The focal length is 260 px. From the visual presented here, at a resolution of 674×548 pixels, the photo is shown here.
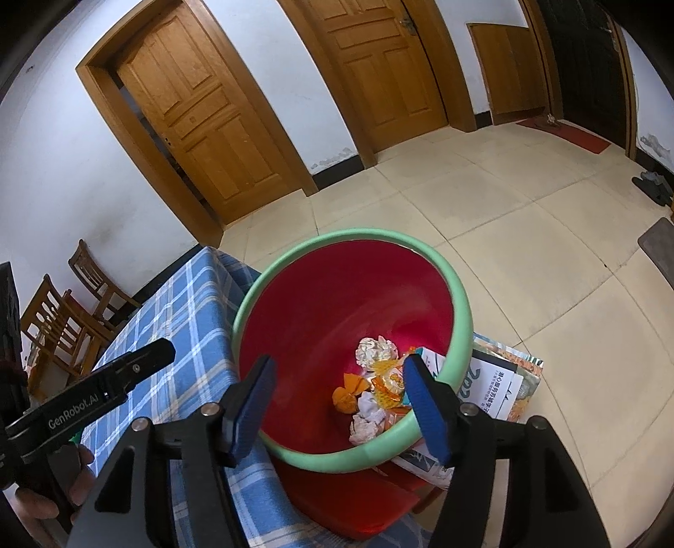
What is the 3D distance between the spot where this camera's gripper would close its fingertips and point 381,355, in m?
0.300

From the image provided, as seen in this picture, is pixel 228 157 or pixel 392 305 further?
pixel 228 157

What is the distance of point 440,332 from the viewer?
33.1 centimetres

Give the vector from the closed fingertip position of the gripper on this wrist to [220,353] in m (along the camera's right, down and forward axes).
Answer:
(-0.110, 0.019, 0.089)

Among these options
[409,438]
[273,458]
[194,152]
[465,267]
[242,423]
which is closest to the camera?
[242,423]

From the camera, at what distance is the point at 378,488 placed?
223 millimetres

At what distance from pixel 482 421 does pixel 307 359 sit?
33.6 cm

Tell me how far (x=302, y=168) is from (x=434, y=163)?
2.788ft

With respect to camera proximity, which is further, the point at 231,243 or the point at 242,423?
the point at 231,243

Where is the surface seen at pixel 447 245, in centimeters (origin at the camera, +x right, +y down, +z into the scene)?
(42.1, -18.3, 92.5)

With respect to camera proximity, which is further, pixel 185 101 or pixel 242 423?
pixel 185 101

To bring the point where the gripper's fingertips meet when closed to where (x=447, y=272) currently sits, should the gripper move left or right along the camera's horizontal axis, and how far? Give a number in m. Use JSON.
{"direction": "right", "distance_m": 0.088}

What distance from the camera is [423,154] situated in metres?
1.491

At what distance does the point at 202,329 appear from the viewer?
0.256 meters

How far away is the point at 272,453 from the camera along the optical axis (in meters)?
0.165

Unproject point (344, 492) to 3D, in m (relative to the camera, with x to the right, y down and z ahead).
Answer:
(0.006, 0.190, 0.194)

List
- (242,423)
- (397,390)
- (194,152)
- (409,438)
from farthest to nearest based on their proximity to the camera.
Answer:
(194,152), (397,390), (409,438), (242,423)

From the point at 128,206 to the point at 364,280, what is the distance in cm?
201.4

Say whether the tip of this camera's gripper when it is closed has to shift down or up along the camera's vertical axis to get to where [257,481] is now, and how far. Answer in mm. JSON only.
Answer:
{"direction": "down", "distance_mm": 84}

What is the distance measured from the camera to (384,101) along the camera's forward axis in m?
1.493

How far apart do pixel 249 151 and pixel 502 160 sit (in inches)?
66.61

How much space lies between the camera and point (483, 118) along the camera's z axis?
143.4 cm

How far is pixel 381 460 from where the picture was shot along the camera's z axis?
0.138 m

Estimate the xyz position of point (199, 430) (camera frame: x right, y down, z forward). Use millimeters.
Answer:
(-42, 41, 62)

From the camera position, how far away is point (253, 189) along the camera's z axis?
184.5cm

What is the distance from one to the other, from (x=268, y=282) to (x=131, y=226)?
2.007 metres

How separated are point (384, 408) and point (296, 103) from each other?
1.624m
